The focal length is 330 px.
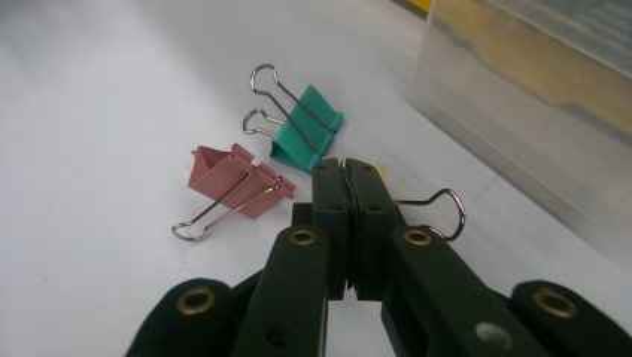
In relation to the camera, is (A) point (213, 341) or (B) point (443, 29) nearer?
(A) point (213, 341)

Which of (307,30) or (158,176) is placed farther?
(307,30)

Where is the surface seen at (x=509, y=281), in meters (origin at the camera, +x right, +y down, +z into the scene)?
(0.088, 0.047, 0.146)

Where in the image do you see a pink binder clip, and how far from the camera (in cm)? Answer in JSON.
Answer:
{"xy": [230, 182], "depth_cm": 13.7}

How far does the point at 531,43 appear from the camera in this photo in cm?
17.7

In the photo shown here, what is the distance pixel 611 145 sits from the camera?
176 millimetres

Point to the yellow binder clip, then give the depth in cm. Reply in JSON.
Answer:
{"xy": [447, 213], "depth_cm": 16.2}

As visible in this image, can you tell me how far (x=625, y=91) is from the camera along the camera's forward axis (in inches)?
6.20

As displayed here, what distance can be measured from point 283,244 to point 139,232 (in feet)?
0.40

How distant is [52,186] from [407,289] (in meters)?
0.20

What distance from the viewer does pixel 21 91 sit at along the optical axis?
8.22 inches

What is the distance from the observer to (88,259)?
0.513 feet

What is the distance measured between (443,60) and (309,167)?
0.12m

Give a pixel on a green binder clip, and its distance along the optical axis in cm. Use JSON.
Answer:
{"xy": [306, 127], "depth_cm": 17.1}

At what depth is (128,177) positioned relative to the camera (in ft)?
0.58

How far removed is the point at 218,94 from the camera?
0.667 feet

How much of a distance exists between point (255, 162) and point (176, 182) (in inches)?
1.72

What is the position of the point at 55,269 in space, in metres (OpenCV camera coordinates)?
(-0.125, 0.044, 0.154)

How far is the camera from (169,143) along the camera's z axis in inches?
7.35

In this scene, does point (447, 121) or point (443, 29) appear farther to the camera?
point (443, 29)
